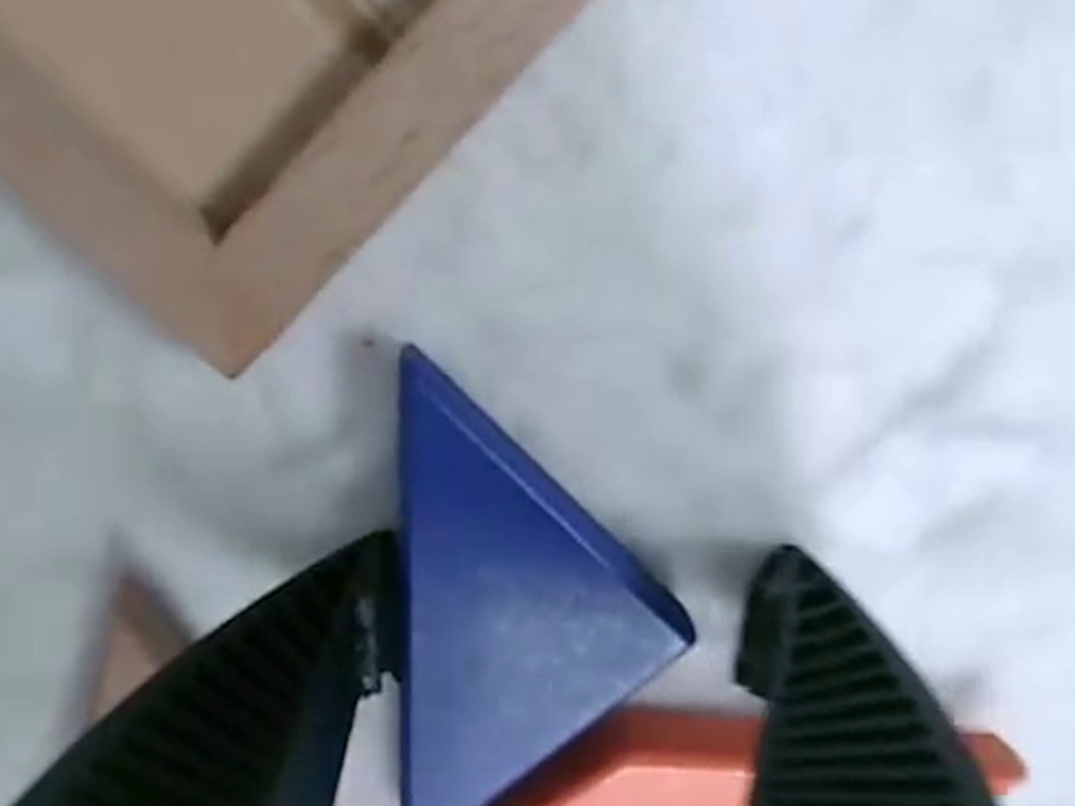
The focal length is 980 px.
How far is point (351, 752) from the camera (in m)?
0.13
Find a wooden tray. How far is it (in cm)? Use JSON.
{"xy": [430, 119], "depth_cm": 9.6}
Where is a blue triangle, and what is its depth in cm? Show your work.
Location: (495, 599)
Edge pixels: (408, 601), (675, 601)
Size in pixels = 675 − 408 = 267 px
Real size ≈ 3.1 cm
Depth = focal length × real size ÷ size in pixels = 980 × 3.1 ÷ 267 = 11.4 cm
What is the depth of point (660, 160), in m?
0.10
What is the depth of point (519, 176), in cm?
10.3
